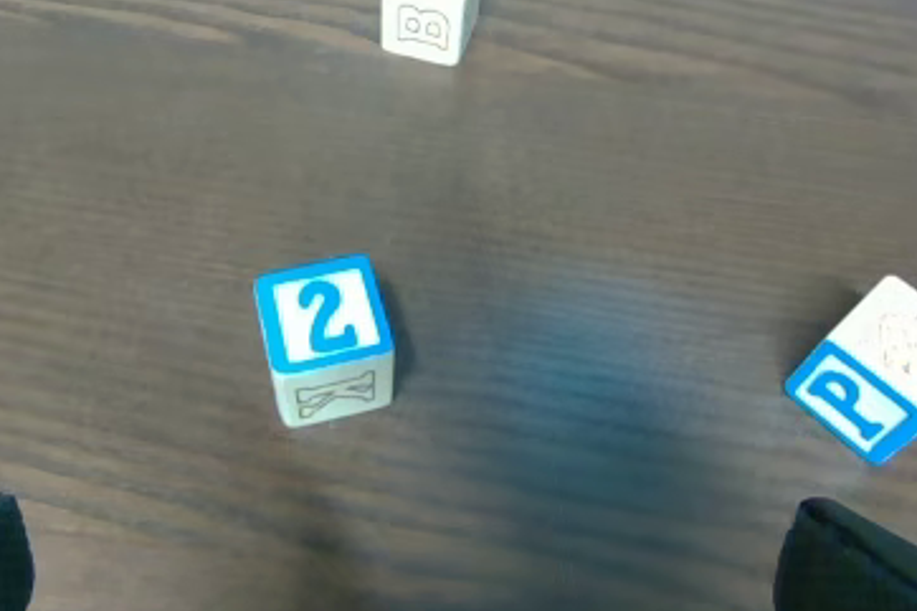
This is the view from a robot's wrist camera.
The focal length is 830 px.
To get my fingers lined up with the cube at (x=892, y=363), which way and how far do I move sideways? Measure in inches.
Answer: 4.8 inches right
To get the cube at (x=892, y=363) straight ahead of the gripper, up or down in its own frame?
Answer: down
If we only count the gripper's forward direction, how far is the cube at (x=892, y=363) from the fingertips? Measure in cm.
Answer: 9.6 centimetres
